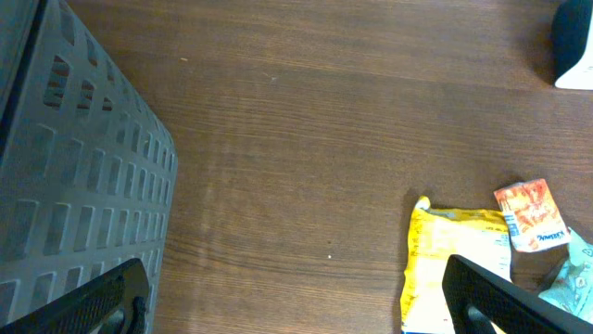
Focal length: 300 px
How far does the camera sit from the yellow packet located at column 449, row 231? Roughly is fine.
14 inches
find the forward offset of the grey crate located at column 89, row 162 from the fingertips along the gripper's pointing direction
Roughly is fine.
4 inches
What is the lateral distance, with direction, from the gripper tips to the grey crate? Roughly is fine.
Left by 5 inches
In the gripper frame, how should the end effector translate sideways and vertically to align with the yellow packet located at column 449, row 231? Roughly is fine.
Right by 7 inches, down by 6 inches
